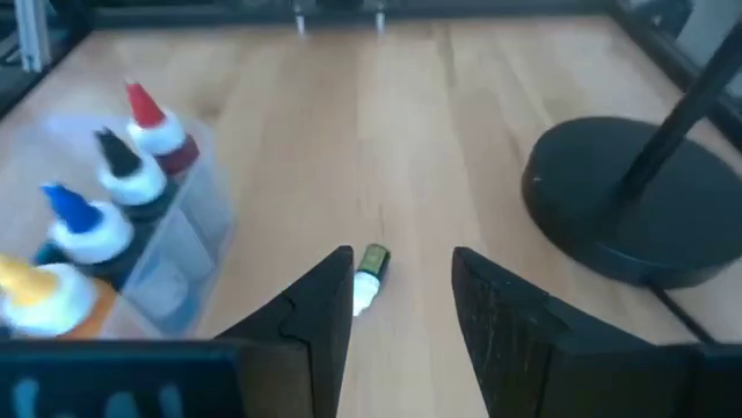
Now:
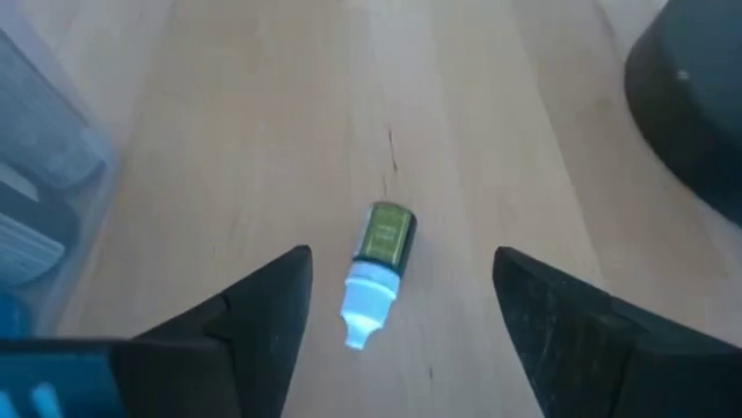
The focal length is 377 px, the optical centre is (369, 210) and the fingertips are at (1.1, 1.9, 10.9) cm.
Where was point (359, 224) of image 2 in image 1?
[361, 256]
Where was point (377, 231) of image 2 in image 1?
[368, 257]
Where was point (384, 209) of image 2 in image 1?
[373, 246]
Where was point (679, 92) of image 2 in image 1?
[537, 189]
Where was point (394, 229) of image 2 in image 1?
[377, 256]
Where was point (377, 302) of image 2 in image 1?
[367, 291]
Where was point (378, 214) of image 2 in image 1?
[370, 248]
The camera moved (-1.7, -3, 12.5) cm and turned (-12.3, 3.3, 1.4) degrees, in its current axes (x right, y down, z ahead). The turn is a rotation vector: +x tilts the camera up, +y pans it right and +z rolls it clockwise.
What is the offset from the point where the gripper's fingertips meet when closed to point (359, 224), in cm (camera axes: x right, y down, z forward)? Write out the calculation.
In image 1: (361, 256)
Lens distortion: small
Without the rotation = (361, 256) rotated by (12.3, -3.3, -1.4) degrees = (339, 175)
Shift in y = 175 - 224 = -49 px
Pixels from centre = 175 - 210 = -35 px
Depth = (focal length * move down - pixels from centre * move ahead) / shift = (377 * (-3) - (-35) * 12.5) / (-49) = (-1131 - (-437.5)) / (-49) = -693.5 / (-49) = 14.2 cm
Right of the camera = (x - centre x) * depth / focal length = (359 - 369) * 14.2 / 377 = -0.4 cm
Down from the camera = (y - centre y) * depth / focal length = (224 - 210) * 14.2 / 377 = 0.5 cm
From the fingertips = (right, down, depth) - fingertips = (-0.4, 0.5, 14.2) - (1.1, 1.9, 10.9) = (-1.5, -1.4, 3.3) cm
Between the fingers? no
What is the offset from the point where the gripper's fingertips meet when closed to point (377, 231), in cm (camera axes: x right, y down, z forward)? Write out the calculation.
In image 1: (368, 257)
Lens distortion: small
Without the rotation = (368, 257) rotated by (12.3, -3.3, -1.4) degrees = (346, 176)
Shift in y = 176 - 231 = -55 px
Pixels from centre = 176 - 210 = -34 px
Depth = (focal length * move down - pixels from centre * move ahead) / shift = (377 * (-3) - (-34) * 12.5) / (-55) = (-1131 - (-425)) / (-55) = -706 / (-55) = 12.8 cm
Right of the camera = (x - centre x) * depth / focal length = (377 - 369) * 12.8 / 377 = 0.3 cm
Down from the camera = (y - centre y) * depth / focal length = (231 - 210) * 12.8 / 377 = 0.7 cm
From the fingertips = (right, down, depth) - fingertips = (0.3, 0.7, 12.8) - (1.1, 1.9, 10.9) = (-0.8, -1.2, 1.9) cm
Between the fingers? no
